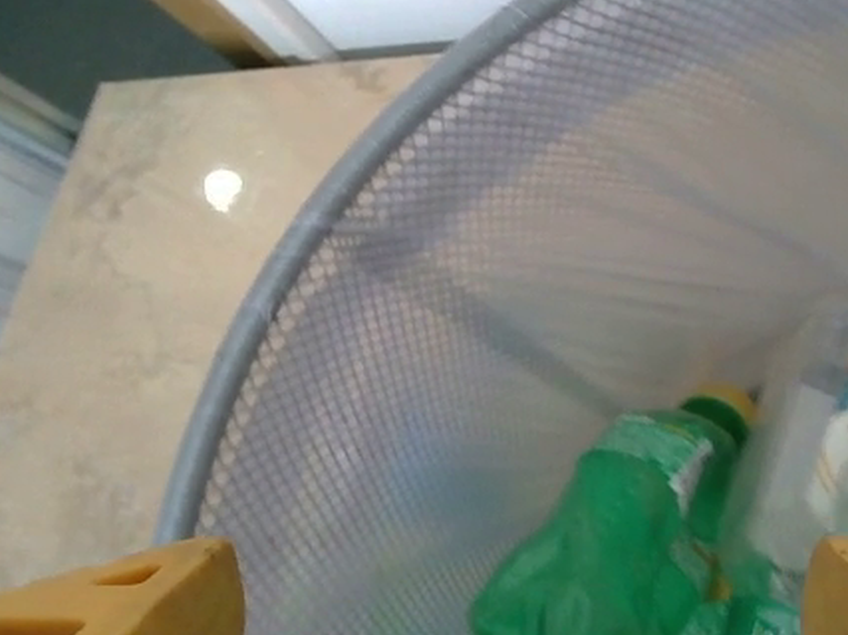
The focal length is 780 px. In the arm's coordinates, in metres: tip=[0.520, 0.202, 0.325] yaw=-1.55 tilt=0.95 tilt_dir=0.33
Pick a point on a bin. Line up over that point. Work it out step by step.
Bin: at (344, 219)
Going straight down, the gripper lands at: (749, 614)
Gap right in the picture ≈ -0.053 m
Gap up in the picture ≈ 0.075 m
Picture right, in the arm's axes = (cos(yaw), sin(yaw)) = (cos(-1.55), sin(-1.55)) = (0.021, -1.000)
Picture up, in the arm's axes = (-sin(yaw), cos(yaw)) = (1.000, 0.021)
Move = gap right · picture right + gap up · picture up = -0.053 · (0.021, -1.000) + 0.075 · (1.000, 0.021) = (0.074, 0.055) m
Target = tip + move = (0.520, 0.202) + (0.074, 0.055) = (0.594, 0.257) m
Distance to move = √(0.074² + 0.055²) = 0.092 m
Lined up to begin with (within 0.02 m)? 0.092 ≥ 0.02, so no
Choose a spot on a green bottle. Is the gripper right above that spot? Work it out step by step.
Green bottle: at (610, 586)
Going straight down, the gripper lands at: (749, 614)
Gap right in the picture ≈ -0.028 m
Gap up in the picture ≈ 0.007 m
Picture right, in the arm's axes = (cos(yaw), sin(yaw)) = (cos(-1.55), sin(-1.55)) = (0.021, -1.000)
Picture up, in the arm's axes = (-sin(yaw), cos(yaw)) = (1.000, 0.021)
Move = gap right · picture right + gap up · picture up = -0.028 · (0.021, -1.000) + 0.007 · (1.000, 0.021) = (0.006, 0.028) m
Target = tip + move = (0.520, 0.202) + (0.006, 0.028) = (0.526, 0.230) m
Distance to move = √(0.006² + 0.028²) = 0.029 m
Lined up (within 0.02 m)? 0.029 ≥ 0.02, so no
